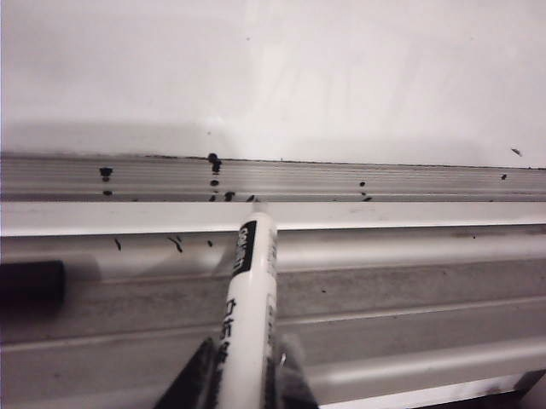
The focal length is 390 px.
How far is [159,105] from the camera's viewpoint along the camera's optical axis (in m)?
0.127

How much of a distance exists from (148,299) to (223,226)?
3.9 cm

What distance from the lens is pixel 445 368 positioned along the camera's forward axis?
128 mm

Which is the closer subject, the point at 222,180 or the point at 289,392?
the point at 289,392

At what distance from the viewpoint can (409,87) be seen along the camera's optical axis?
0.144 metres

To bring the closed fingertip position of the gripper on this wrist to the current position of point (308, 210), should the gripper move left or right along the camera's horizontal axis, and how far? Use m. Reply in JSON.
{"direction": "right", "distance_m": 0.022}

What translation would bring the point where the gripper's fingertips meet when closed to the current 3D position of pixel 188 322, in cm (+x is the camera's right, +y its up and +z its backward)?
(-2.0, -0.1, -2.9)

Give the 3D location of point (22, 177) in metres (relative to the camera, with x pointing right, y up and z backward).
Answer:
(-0.083, 0.008, -0.127)

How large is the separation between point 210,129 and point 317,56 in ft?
0.144

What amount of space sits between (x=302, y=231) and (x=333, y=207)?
0.016 metres

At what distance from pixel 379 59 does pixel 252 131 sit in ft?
0.166

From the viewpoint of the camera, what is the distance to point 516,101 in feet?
0.523

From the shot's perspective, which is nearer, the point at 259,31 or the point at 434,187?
the point at 259,31

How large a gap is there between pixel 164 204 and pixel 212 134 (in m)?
0.031

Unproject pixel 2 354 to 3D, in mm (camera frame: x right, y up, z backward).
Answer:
(-75, -41, -106)

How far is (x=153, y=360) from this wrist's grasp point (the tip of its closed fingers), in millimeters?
32

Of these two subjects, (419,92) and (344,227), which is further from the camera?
(344,227)

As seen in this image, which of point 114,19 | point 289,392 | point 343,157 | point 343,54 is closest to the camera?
point 289,392

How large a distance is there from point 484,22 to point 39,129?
0.499 feet

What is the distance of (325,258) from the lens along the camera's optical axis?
0.533 feet

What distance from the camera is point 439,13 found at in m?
0.129

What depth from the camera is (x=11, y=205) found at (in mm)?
130

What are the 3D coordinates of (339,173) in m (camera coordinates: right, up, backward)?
(0.025, 0.012, -0.158)

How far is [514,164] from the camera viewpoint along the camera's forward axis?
0.599 feet

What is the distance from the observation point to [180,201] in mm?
143

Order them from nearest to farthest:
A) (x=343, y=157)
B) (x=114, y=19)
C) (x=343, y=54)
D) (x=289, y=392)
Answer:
1. (x=289, y=392)
2. (x=114, y=19)
3. (x=343, y=54)
4. (x=343, y=157)

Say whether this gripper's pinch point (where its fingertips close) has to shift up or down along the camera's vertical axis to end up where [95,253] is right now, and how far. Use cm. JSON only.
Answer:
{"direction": "up", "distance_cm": 2.0}
